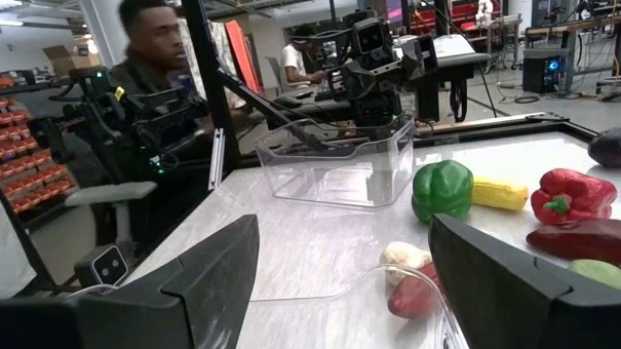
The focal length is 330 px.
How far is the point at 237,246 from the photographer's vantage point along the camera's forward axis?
0.083m

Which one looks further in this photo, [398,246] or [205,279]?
[398,246]

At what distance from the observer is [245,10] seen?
15.008ft

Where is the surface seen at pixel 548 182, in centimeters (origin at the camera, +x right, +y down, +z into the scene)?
(27.8, 0.9, 38.4)

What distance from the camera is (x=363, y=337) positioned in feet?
0.951

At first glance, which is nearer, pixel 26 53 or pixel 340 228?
pixel 340 228

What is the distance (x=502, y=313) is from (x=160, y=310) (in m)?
0.068

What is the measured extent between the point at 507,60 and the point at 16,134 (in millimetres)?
5772

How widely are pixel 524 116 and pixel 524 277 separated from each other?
0.860 m

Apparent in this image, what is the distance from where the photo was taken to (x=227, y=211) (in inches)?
23.22

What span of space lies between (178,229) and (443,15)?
1.533 metres

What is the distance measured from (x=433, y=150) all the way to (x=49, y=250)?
314.1 cm

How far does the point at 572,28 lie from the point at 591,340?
5.475 meters

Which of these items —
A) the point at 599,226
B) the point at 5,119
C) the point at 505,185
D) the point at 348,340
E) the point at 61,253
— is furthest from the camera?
the point at 5,119

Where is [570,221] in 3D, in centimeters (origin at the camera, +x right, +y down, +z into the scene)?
(27.8, 5.0, 35.0)

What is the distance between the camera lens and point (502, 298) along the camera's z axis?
0.071 m

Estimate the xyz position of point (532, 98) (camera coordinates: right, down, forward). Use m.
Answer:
(2.949, -1.017, 4.373)

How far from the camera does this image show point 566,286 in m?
0.061

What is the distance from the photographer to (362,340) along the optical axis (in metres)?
0.287

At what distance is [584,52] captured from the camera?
14.576 ft

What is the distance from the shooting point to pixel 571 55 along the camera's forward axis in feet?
13.575

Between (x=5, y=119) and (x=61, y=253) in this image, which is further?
(x=5, y=119)

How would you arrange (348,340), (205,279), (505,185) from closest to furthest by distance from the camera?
(205,279), (348,340), (505,185)
